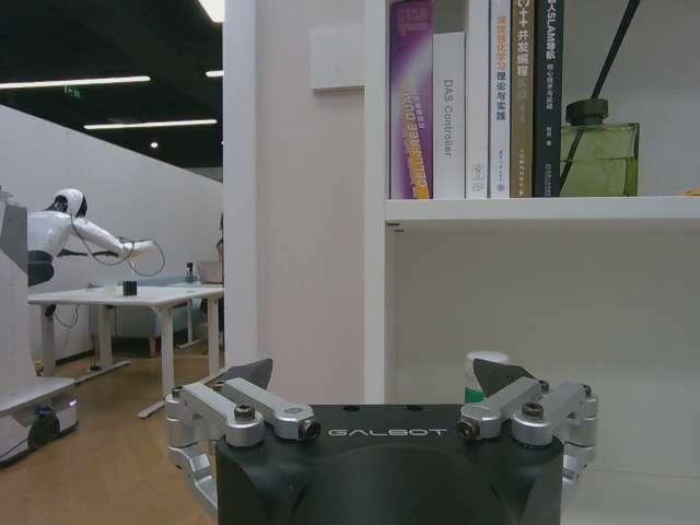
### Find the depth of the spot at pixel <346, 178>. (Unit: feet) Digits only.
2

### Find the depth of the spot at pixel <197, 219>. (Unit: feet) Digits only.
19

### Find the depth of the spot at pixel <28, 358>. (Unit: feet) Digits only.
7

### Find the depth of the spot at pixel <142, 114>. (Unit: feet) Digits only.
21

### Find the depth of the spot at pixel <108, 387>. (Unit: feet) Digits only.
10

